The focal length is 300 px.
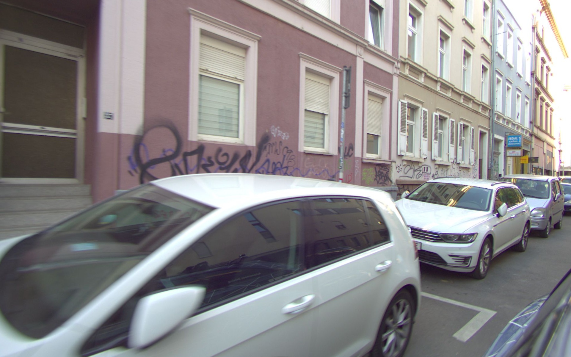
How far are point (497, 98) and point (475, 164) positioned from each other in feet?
15.1

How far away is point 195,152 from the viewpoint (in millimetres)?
5309

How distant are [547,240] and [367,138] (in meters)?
5.09

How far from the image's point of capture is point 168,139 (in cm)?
500

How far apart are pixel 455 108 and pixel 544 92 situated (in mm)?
20658

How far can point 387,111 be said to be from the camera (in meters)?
9.61

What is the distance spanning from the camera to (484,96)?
1628 cm

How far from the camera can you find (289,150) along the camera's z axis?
6705 mm

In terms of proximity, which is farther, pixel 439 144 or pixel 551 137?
pixel 551 137

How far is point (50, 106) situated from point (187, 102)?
2293 millimetres

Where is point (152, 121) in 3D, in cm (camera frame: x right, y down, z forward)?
(-210, -85, 481)

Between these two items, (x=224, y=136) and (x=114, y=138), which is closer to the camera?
(x=114, y=138)

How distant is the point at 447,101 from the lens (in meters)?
12.5

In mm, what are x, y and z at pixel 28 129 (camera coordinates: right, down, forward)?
(-4199, -719, 4890)

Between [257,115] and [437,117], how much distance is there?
8.82 metres

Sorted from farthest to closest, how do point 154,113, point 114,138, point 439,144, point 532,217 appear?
point 439,144 > point 532,217 > point 154,113 > point 114,138

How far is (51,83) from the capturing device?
5.03 metres

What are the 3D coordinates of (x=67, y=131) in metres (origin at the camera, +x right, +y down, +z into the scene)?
(-3.82, -0.76, 5.25)

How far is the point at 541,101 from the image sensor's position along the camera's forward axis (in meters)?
25.2

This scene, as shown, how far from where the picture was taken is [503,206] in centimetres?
504

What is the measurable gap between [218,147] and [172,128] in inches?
36.5

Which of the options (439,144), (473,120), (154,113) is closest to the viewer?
(154,113)

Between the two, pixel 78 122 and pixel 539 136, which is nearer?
pixel 78 122
